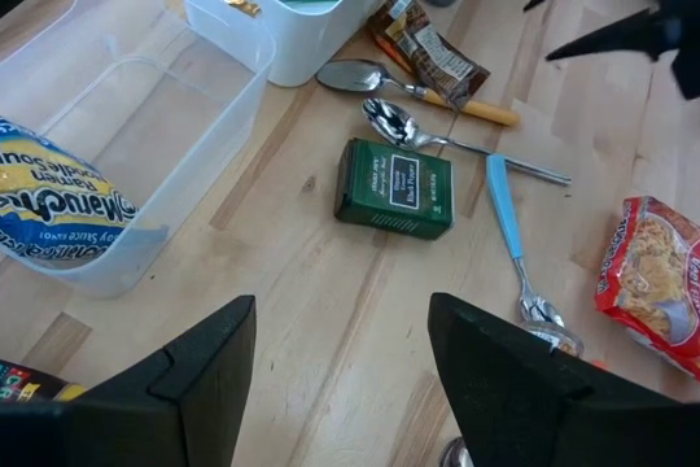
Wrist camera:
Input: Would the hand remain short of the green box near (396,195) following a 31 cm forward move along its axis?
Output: no
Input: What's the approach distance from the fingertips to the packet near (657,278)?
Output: About 18.5 cm.
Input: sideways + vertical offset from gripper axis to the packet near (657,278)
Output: You'd move 25.2 cm to the right and 7.9 cm down.
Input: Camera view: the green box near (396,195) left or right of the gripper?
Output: Hmm, right.
